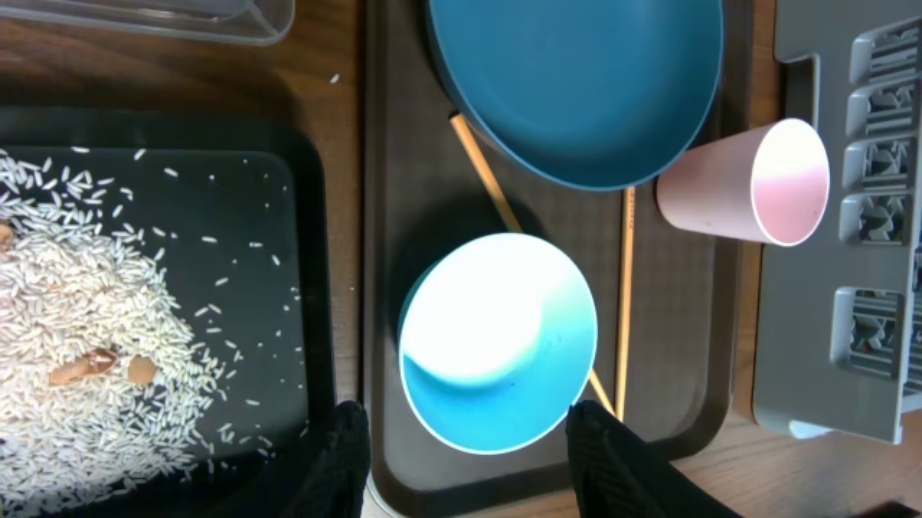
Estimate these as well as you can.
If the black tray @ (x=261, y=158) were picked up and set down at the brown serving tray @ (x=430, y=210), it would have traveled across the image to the right.
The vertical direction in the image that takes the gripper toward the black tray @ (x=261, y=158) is up.
